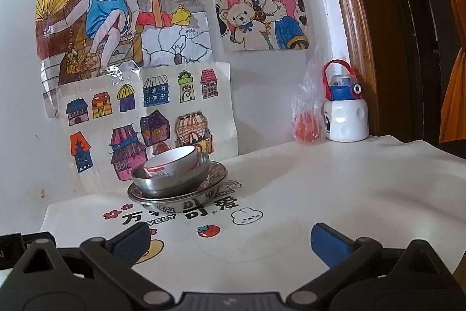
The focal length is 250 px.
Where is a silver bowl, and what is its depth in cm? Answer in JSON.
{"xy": [185, 182], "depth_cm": 35.3}
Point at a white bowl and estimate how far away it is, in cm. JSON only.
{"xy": [175, 161], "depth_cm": 35.3}
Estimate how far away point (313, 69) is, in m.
0.54
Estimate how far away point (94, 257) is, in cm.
7.0
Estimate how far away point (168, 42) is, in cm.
47.5
